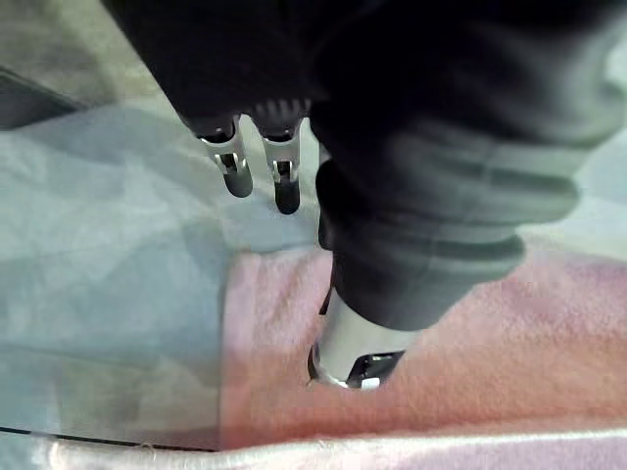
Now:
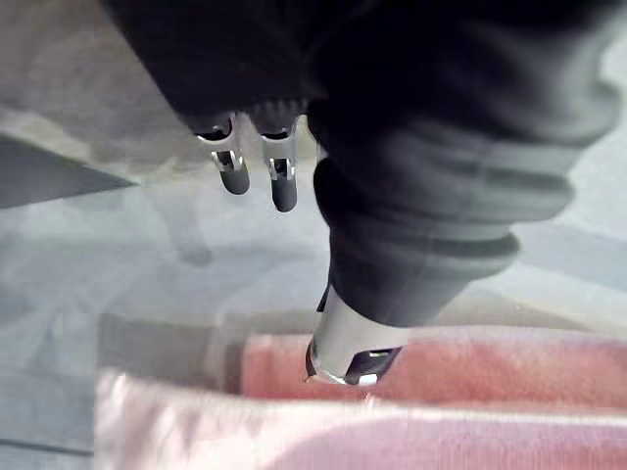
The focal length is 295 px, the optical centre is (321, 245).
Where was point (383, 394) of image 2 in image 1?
hidden
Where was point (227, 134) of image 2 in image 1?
on the gripper
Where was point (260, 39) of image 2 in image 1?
on the gripper
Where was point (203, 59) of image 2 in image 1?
on the gripper
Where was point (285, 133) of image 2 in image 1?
on the gripper
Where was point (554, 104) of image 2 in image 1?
on the gripper
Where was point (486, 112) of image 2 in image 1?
on the gripper
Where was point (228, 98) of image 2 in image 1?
on the gripper
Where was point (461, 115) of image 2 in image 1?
on the gripper
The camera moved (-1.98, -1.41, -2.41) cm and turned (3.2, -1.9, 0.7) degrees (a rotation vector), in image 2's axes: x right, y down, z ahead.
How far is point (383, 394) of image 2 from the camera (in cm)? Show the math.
In image 1: hidden, so can't triangulate
Depth by eye ≈ 19.7 cm
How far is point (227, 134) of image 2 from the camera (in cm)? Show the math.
In image 1: it moves with the camera, so can't triangulate
Depth by eye ≈ 13.4 cm
